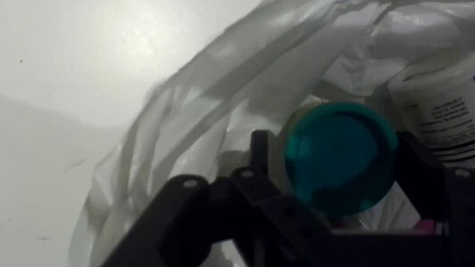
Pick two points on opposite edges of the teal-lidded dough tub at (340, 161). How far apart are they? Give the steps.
True span ≈ 5.0 cm
Edge pixels: (332, 217), (340, 101)
Span in the image = √((340 - 332)² + (217 - 101)²) = 116 px
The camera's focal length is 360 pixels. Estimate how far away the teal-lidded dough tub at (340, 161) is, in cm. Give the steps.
Distance from the camera = focal length × true span / span in the image = 360 × 5.0 / 116 = 15.5 cm
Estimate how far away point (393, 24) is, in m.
0.168
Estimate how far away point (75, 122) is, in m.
0.203
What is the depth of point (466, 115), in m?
0.160
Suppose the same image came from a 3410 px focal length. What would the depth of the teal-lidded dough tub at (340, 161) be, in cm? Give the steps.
Distance from the camera = focal length × true span / span in the image = 3410 × 5.0 / 116 = 147.0 cm
